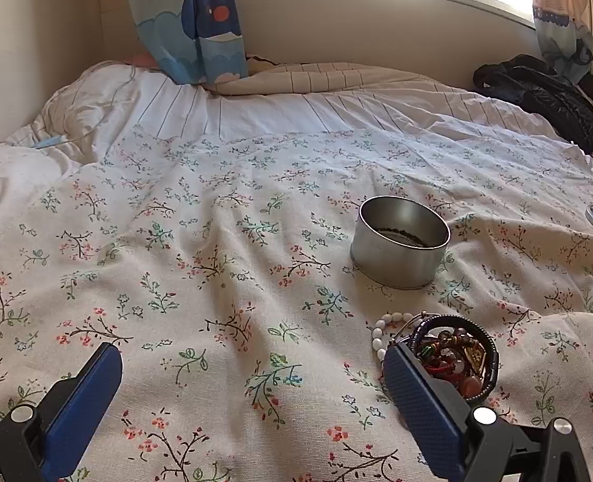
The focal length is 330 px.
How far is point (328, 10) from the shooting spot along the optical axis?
0.963 meters

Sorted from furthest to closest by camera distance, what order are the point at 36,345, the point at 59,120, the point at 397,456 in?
1. the point at 59,120
2. the point at 36,345
3. the point at 397,456

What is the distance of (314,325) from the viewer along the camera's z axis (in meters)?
0.260

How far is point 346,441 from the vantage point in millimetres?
153

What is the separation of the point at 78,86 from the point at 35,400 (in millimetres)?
822

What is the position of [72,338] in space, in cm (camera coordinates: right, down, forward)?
(-16.4, 7.2, 19.2)

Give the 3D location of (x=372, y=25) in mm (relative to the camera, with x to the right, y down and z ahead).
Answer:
(310, -793, 995)

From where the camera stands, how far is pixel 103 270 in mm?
267

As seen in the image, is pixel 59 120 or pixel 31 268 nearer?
pixel 31 268

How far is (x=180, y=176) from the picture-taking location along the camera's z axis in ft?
1.475

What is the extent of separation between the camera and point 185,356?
0.212 meters

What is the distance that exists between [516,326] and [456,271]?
92 mm

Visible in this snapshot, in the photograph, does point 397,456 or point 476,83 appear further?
point 476,83

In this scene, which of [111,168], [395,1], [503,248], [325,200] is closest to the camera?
[503,248]

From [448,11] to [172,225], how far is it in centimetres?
132.0

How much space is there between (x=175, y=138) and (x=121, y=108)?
0.528ft

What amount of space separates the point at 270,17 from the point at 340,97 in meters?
0.465

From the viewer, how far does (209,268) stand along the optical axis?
1.065 feet

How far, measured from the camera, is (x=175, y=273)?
12.45 inches

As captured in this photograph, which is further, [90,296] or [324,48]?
[324,48]

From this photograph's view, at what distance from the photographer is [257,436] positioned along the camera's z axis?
0.164 m

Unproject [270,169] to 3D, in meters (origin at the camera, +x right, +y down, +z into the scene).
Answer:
(-0.040, -0.113, 0.502)

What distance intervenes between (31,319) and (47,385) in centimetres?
8.1
